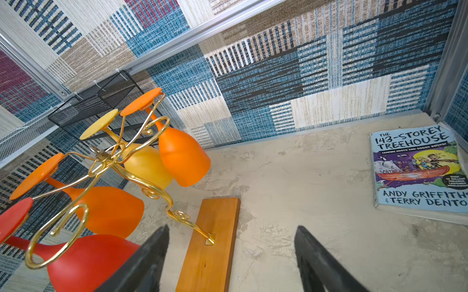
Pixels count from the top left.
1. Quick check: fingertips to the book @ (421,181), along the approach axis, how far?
19.1 centimeters
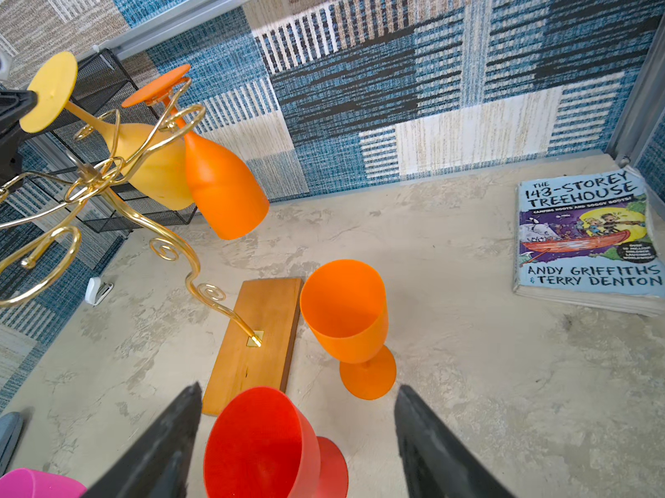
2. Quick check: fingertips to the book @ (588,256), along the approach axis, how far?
24.3 centimeters
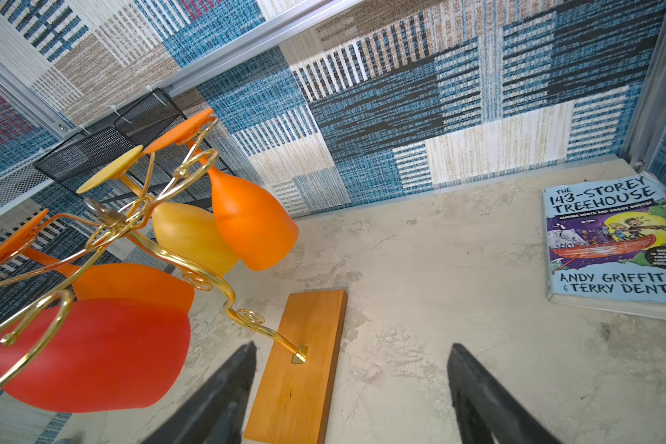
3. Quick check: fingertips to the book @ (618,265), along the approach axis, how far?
19.5 centimeters
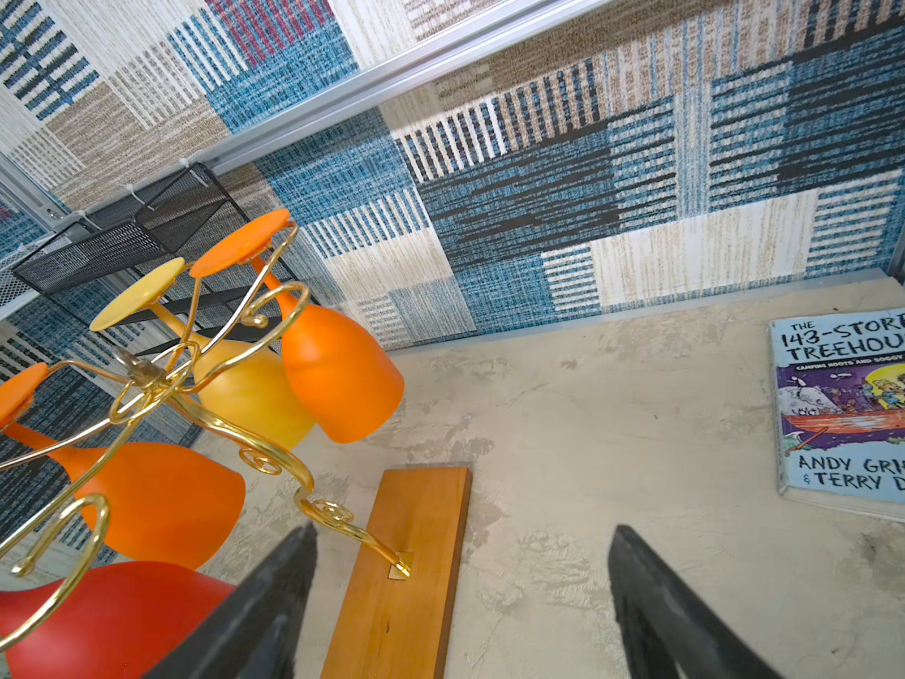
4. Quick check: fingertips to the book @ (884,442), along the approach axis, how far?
18.8 centimeters
